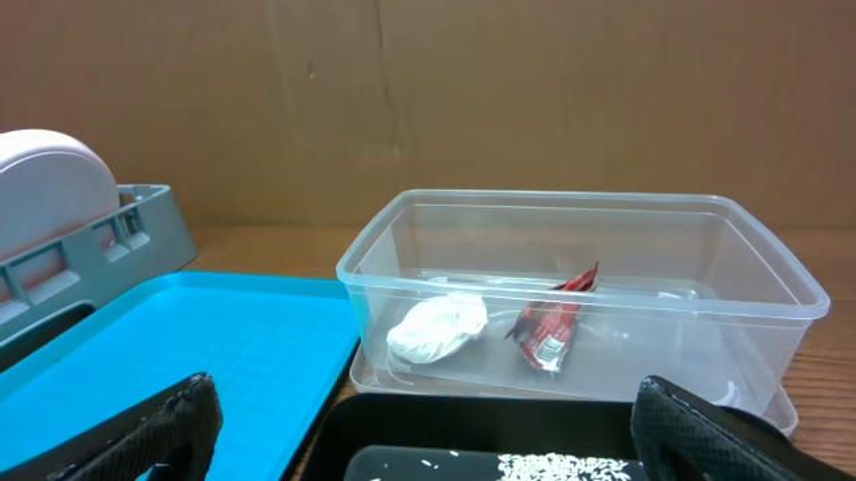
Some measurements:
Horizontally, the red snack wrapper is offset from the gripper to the right.
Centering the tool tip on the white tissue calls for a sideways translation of 0.6 inches right.
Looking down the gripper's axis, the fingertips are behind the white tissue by 9.0 inches.
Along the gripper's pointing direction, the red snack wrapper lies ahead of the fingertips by 7.0 inches.
